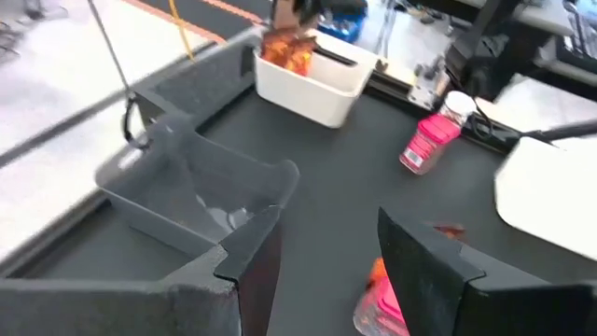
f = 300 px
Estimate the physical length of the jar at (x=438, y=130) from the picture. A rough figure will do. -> Approx. 104 millimeters.
